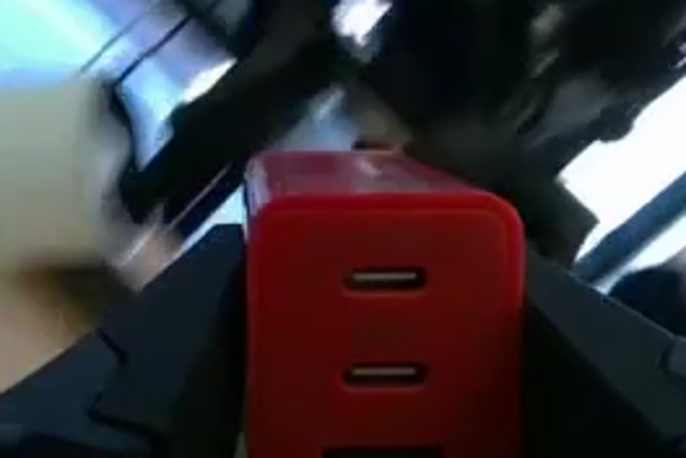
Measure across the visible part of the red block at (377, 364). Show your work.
Actual span ~ 2.7 cm
Opposite edges: (248, 364), (518, 364)
Span in the image = 518 - 248 = 270 px
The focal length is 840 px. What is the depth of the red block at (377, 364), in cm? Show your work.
Distance from the camera = focal length * actual span / span in the image = 840 * 2.7 / 270 = 8.4 cm
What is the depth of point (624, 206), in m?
3.549
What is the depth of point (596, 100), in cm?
37.1
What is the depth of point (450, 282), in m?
0.082
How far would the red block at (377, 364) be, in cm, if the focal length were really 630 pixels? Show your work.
Distance from the camera = focal length * actual span / span in the image = 630 * 2.7 / 270 = 6.3 cm
